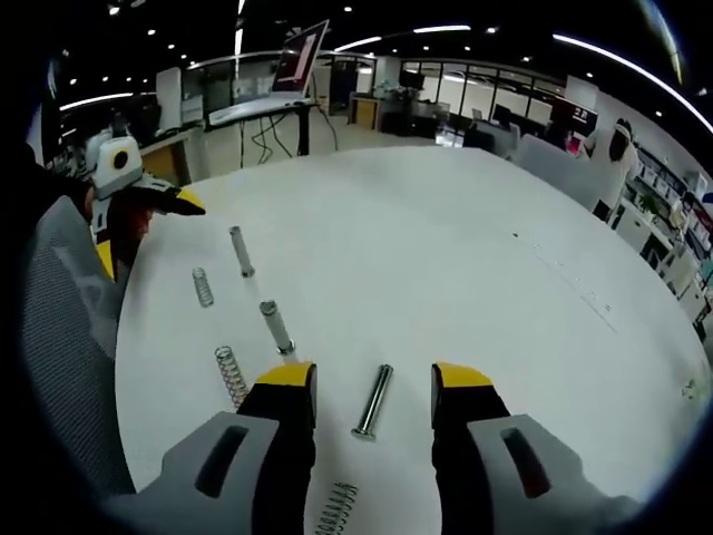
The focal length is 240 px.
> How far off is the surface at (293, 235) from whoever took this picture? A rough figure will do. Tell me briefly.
Approximately 299 mm.
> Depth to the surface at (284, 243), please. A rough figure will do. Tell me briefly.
Looks like 287 mm.
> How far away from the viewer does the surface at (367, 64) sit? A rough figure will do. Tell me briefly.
4129 mm from the camera.
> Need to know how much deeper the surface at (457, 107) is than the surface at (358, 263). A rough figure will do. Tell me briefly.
Around 3997 mm deeper.
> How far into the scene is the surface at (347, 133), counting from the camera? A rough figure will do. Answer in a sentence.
I'd say 3831 mm.
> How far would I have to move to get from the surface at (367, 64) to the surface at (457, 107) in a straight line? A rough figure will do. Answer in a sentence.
That's roughly 2377 mm.
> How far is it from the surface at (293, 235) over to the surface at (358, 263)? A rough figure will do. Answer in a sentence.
The distance is about 99 mm.
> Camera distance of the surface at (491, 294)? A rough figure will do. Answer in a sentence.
It's 242 mm away.
